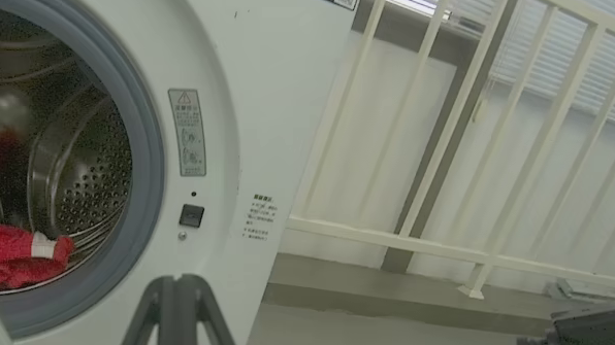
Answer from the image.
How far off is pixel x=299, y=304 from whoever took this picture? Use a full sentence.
From the viewpoint of this photo, pixel x=299, y=304 is 1539 millimetres away.

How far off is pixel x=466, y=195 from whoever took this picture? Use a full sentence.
From the viewpoint of this photo, pixel x=466, y=195 is 1795 millimetres away.

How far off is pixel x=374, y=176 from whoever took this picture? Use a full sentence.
From the viewpoint of this photo, pixel x=374, y=176 is 1707 millimetres away.

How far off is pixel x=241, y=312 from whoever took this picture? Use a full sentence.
From the viewpoint of this photo, pixel x=241, y=312 is 502 millimetres away.

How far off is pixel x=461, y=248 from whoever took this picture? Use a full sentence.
From the viewpoint of this photo, pixel x=461, y=248 is 1825 millimetres away.

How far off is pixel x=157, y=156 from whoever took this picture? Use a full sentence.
From the viewpoint of this photo, pixel x=157, y=156 is 445 millimetres away.

